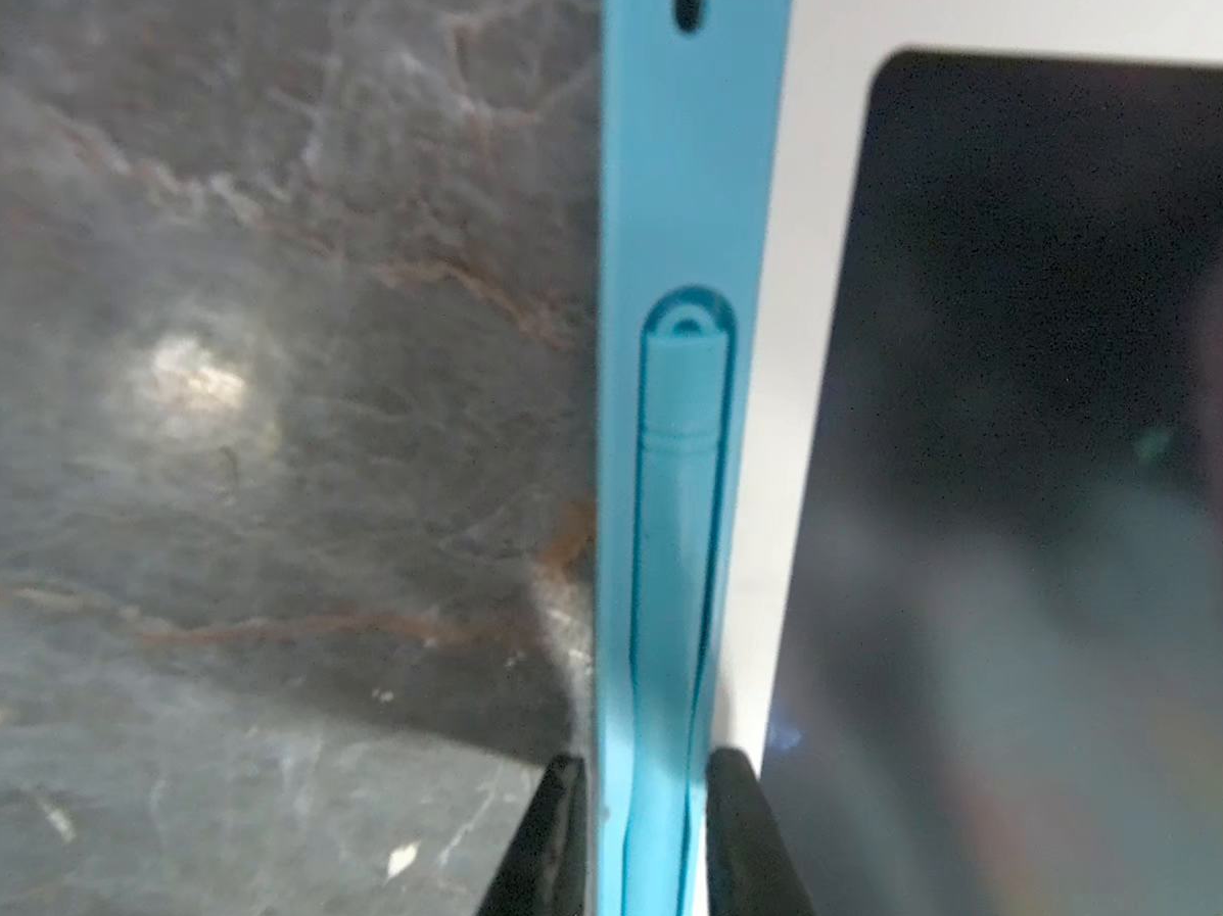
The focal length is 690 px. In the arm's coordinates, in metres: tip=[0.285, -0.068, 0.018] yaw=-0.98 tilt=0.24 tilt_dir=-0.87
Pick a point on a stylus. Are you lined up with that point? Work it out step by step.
Stylus: at (684, 340)
Going straight down, the gripper lands at: (636, 788)
Offset right in the picture ≈ 0.006 m
Offset up in the picture ≈ 0.061 m
Picture right, in the arm's axes = (cos(yaw), sin(yaw)) = (cos(-0.98), sin(-0.98)) = (0.557, -0.830)
Picture up, in the arm's axes = (-sin(yaw), cos(yaw)) = (0.830, 0.557)
Move = offset right × picture right + offset up × picture up = 0.006 × (0.557, -0.830) + 0.061 × (0.830, 0.557) = (0.054, 0.029) m
Goal = tip + move = (0.285, -0.068) + (0.054, 0.029) = (0.339, -0.039) m
Distance to move = √(0.054² + 0.029²) = 0.061 m
Lined up (within 0.02 m)? 0.061 ≥ 0.02, so no
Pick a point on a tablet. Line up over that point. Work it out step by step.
Tablet: at (950, 106)
Going straight down, the gripper lands at: (636, 788)
Offset right in the picture ≈ 0.030 m
Offset up in the picture ≈ 0.083 m
Picture right, in the arm's axes = (cos(yaw), sin(yaw)) = (cos(-0.98), sin(-0.98)) = (0.557, -0.830)
Picture up, in the arm's axes = (-sin(yaw), cos(yaw)) = (0.830, 0.557)
Move = offset right × picture right + offset up × picture up = 0.030 × (0.557, -0.830) + 0.083 × (0.830, 0.557) = (0.086, 0.021) m
Goal = tip + move = (0.285, -0.068) + (0.086, 0.021) = (0.371, -0.047) m
Distance to move = √(0.086² + 0.021²) = 0.089 m
Lined up before moving (within 0.02 m)? 0.089 ≥ 0.02, so no
